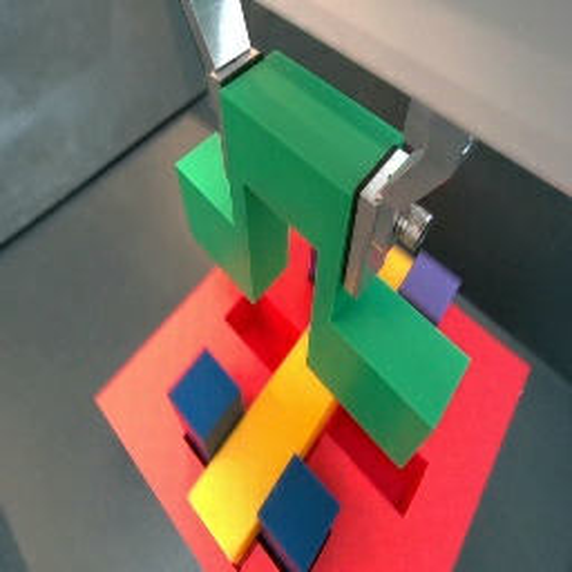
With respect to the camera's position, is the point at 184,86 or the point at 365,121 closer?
the point at 365,121

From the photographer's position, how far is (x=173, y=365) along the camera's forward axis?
26.3 centimetres

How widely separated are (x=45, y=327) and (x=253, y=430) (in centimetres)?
24.7

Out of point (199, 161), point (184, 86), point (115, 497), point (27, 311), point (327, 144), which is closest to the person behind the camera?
point (327, 144)

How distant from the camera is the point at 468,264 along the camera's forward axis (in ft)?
1.114

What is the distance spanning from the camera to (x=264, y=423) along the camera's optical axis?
216mm

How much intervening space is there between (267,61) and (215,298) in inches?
6.94

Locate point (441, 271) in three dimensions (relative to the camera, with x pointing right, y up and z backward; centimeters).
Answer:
(10.9, 0.7, -23.4)

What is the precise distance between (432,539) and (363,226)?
18.2 cm

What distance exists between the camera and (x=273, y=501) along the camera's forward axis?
0.172 m

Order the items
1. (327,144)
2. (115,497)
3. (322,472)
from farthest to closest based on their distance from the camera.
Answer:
(115,497)
(322,472)
(327,144)

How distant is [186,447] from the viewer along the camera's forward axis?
237 millimetres

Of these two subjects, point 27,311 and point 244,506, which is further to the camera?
point 27,311

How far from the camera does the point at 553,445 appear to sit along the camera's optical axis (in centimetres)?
29.3

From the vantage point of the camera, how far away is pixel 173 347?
26.9 cm

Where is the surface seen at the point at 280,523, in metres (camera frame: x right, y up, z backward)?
(0.000, -0.087, -0.168)

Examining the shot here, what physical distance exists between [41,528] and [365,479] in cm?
24.4

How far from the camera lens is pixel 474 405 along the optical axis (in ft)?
0.822

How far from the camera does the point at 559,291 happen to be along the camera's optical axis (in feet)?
0.952

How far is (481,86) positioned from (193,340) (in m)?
0.241

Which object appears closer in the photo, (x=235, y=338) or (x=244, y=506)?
(x=244, y=506)

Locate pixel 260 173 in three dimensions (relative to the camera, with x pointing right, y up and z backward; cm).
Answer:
(-0.7, 3.3, -13.5)
